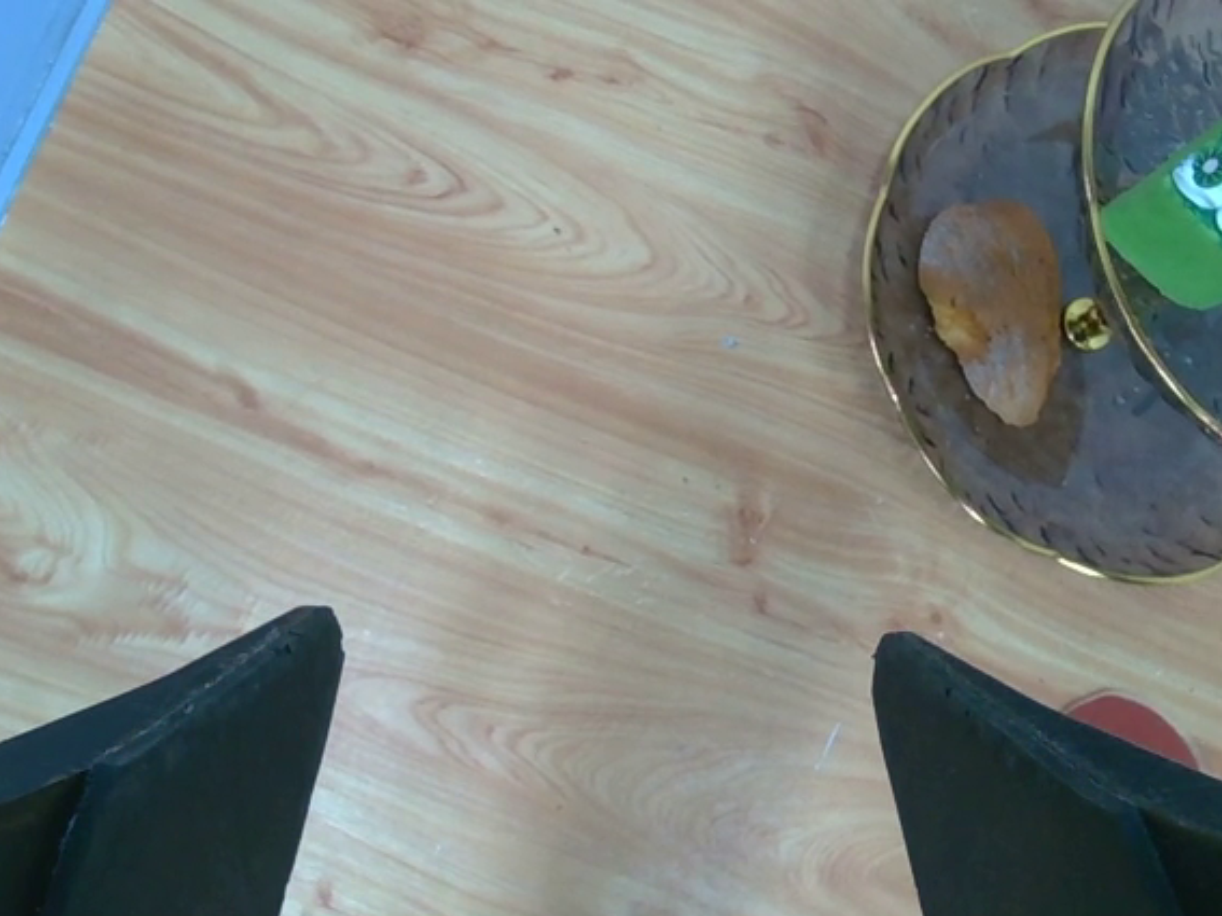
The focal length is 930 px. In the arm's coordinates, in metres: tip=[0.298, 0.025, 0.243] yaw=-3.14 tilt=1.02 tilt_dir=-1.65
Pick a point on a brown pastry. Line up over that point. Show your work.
Brown pastry: pixel (990, 279)
Where the gripper would land: (531, 650)
Error right in the image ~ 0.188 m
Error up in the image ~ 0.160 m
Image right, in the arm's axes = (cos(yaw), sin(yaw)) = (cos(-3.14), sin(-3.14)) = (-1.000, -0.002)
Image up, in the arm's axes = (-sin(yaw), cos(yaw)) = (0.002, -1.000)
Move = error right * image right + error up * image up = 0.188 * (-1.000, -0.002) + 0.160 * (0.002, -1.000) = (-0.188, -0.160) m
Goal = tip + move = (0.298, 0.025) + (-0.188, -0.160) = (0.110, -0.135) m
Length of the move = sqrt((-0.188)**2 + (-0.160)**2) = 0.247 m
Lined up before moving (within 0.02 m)? 0.247 >= 0.02, so no
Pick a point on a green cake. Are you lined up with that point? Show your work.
Green cake: pixel (1205, 225)
Where the gripper would land: (531, 650)
Error right in the image ~ 0.185 m
Error up in the image ~ 0.126 m
Image right, in the arm's axes = (cos(yaw), sin(yaw)) = (cos(-3.14), sin(-3.14)) = (-1.000, -0.002)
Image up, in the arm's axes = (-sin(yaw), cos(yaw)) = (0.002, -1.000)
Move = error right * image right + error up * image up = 0.185 * (-1.000, -0.002) + 0.126 * (0.002, -1.000) = (-0.185, -0.126) m
Goal = tip + move = (0.298, 0.025) + (-0.185, -0.126) = (0.113, -0.101) m
Length of the move = sqrt((-0.185)**2 + (-0.126)**2) = 0.224 m
Lined up (within 0.02 m)? 0.224 >= 0.02, so no
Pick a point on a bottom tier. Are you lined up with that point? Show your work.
Bottom tier: pixel (1108, 483)
Where the gripper would land: (531, 650)
Error right in the image ~ 0.256 m
Error up in the image ~ 0.080 m
Image right, in the arm's axes = (cos(yaw), sin(yaw)) = (cos(-3.14), sin(-3.14)) = (-1.000, -0.002)
Image up, in the arm's axes = (-sin(yaw), cos(yaw)) = (0.002, -1.000)
Move = error right * image right + error up * image up = 0.256 * (-1.000, -0.002) + 0.080 * (0.002, -1.000) = (-0.256, -0.081) m
Goal = tip + move = (0.298, 0.025) + (-0.256, -0.081) = (0.042, -0.056) m
Length of the move = sqrt((-0.256)**2 + (-0.081)**2) = 0.269 m
Lined up (within 0.02 m)? 0.269 >= 0.02, so no
